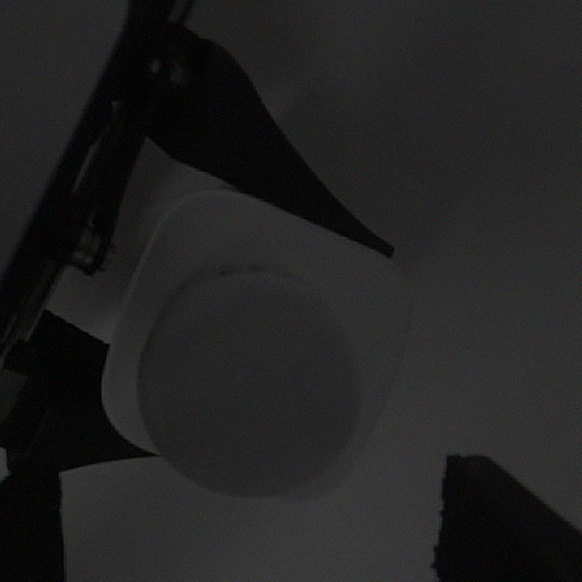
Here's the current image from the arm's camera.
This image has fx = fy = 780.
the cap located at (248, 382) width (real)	2.4 inches
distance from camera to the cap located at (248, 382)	5.6 inches
